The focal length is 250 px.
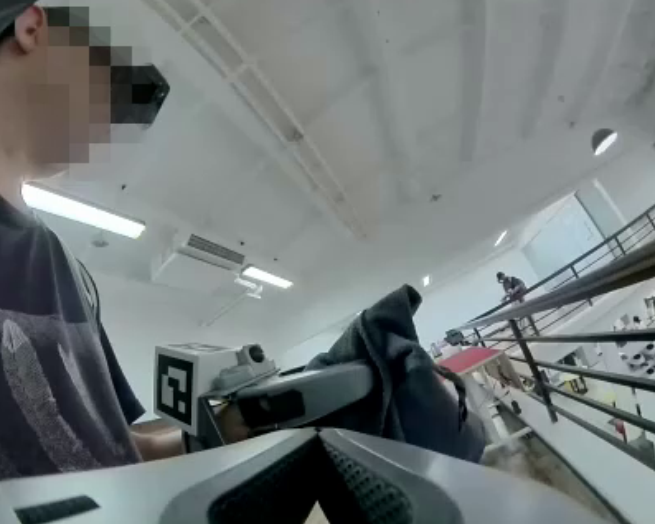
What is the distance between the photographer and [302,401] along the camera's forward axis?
0.507 ft

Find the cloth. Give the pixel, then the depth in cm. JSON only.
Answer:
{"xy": [401, 361], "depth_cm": 15.5}

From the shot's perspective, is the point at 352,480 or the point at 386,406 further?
the point at 386,406

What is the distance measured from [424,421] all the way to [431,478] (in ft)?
0.320

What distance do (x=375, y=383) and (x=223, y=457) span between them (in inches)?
4.61

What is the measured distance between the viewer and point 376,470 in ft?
0.202

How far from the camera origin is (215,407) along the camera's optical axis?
0.170 m

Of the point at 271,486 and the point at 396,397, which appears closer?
the point at 271,486

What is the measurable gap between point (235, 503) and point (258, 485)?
0.41 inches

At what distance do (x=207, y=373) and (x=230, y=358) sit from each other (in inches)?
0.98

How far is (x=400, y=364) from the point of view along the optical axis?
15.5 cm

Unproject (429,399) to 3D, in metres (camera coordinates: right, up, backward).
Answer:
(0.069, -0.089, -0.141)

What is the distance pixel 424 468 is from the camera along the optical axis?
61 mm

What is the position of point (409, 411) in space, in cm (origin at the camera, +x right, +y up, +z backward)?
(5.6, -9.7, -14.1)

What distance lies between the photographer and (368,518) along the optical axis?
57 mm

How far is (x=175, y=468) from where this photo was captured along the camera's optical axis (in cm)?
5.5

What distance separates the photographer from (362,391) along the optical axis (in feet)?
0.505

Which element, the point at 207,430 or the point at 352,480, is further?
the point at 207,430
